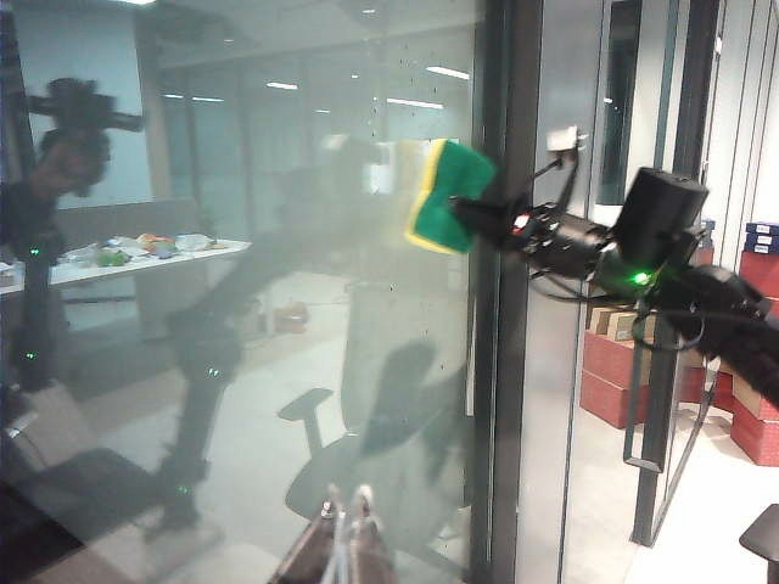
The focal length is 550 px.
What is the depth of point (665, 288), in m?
0.477
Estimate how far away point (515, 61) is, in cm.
69.7
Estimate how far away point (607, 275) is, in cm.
50.2
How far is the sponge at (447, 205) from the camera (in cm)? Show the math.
Physical size ≈ 10.8 cm
Edge pixels: (434, 249), (466, 148)
Apparent size = √((466 − 434)² + (249 − 148)²) = 106 px
Distance from the camera = focal length × physical size ÷ apparent size = 550 × 10.8 ÷ 106 = 56.0 cm
